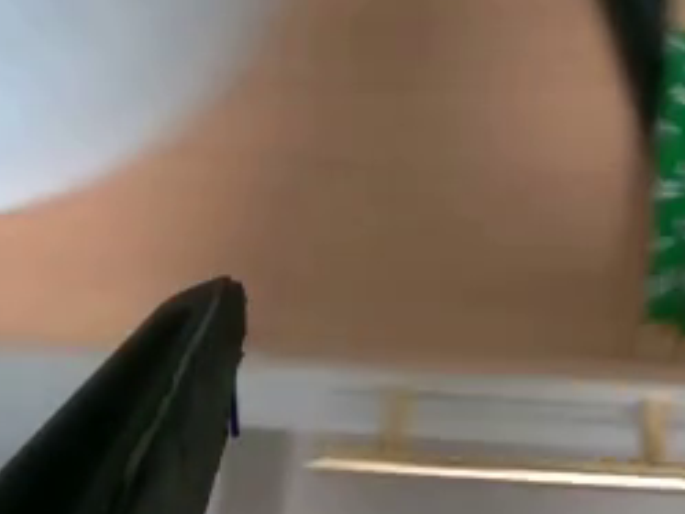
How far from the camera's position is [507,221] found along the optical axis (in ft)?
0.67

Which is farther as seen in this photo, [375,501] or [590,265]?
[375,501]

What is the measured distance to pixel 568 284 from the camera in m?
0.20

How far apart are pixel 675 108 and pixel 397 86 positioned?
0.07 meters

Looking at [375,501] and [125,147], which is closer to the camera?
[125,147]

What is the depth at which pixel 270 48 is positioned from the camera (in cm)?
22.9

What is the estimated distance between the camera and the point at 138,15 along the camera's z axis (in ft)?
0.61

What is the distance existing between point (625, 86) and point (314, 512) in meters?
0.42

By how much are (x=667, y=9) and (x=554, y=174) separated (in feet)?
0.15

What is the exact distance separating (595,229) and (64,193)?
0.400ft

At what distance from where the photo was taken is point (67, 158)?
0.688 feet

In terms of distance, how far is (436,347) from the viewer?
19.6 centimetres

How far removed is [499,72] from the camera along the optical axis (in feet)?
0.72

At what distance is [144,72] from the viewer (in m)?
0.20

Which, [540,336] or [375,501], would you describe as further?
[375,501]

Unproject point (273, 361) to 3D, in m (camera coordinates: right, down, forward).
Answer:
(-0.014, 0.023, 0.202)

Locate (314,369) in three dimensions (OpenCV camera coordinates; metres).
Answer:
(-0.005, 0.025, 0.200)

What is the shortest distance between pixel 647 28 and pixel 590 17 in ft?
0.07

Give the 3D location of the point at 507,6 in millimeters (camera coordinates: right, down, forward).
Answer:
(42, -62, 226)

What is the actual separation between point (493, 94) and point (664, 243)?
61mm

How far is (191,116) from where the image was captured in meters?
0.23
